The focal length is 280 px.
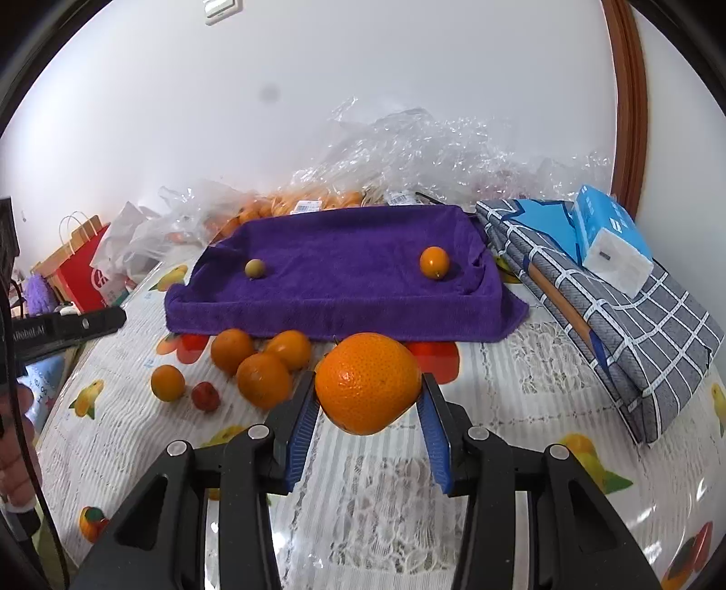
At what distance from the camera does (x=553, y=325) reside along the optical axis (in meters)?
0.222

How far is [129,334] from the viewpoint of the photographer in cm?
28.5

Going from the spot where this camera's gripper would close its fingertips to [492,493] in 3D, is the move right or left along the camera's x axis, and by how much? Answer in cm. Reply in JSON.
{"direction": "right", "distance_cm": 2.8}

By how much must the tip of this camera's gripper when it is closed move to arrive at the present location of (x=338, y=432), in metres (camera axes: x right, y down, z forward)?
(-0.021, 0.049, 0.049)

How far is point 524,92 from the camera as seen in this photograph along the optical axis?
1.093 feet

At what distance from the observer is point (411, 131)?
41.2 centimetres

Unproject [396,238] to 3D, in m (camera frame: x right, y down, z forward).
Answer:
(0.038, -0.094, 0.365)

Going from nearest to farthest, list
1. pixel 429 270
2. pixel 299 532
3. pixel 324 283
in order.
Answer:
pixel 299 532
pixel 429 270
pixel 324 283

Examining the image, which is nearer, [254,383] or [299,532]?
[299,532]

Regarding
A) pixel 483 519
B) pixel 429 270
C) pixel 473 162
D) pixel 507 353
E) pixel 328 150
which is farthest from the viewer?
pixel 328 150

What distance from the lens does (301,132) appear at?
447 mm

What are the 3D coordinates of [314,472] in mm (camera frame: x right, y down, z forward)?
(-35, 105, 156)

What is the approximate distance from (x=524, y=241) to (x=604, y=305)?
0.108 meters

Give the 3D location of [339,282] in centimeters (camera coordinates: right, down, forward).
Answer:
(-3.2, -2.8, 30.1)

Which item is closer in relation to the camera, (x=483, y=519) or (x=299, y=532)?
(x=483, y=519)

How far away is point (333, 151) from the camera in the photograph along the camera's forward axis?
45.4cm

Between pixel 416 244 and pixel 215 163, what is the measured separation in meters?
0.490

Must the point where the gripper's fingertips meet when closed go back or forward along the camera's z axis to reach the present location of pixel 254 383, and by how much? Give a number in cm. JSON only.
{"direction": "forward", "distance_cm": 4.8}

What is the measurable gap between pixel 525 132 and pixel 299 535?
62.7cm

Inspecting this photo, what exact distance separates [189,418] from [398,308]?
202 mm

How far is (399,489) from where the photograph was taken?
5.59 inches

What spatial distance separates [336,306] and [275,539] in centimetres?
17.9

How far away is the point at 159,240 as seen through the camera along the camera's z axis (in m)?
0.337

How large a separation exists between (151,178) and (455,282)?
0.774m

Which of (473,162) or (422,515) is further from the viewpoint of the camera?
(473,162)

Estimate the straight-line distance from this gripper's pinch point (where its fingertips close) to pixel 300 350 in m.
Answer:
0.099

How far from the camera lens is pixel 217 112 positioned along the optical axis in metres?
0.414
